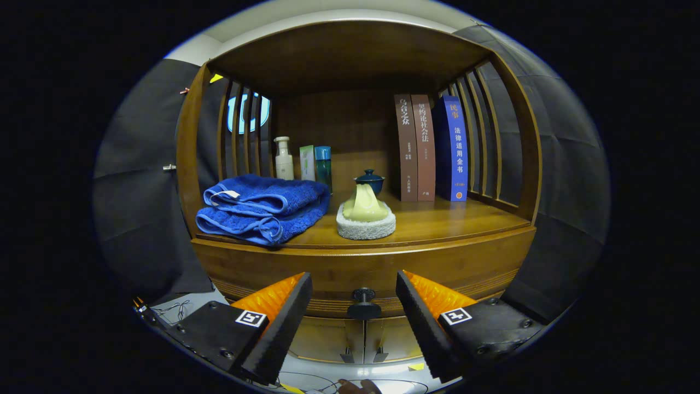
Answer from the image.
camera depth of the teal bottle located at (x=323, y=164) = 40.3 centimeters
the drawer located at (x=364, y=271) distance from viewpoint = 17.4 centimeters
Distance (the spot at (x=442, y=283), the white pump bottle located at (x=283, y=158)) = 42.6 centimeters
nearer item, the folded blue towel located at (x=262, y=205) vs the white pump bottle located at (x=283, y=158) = the folded blue towel
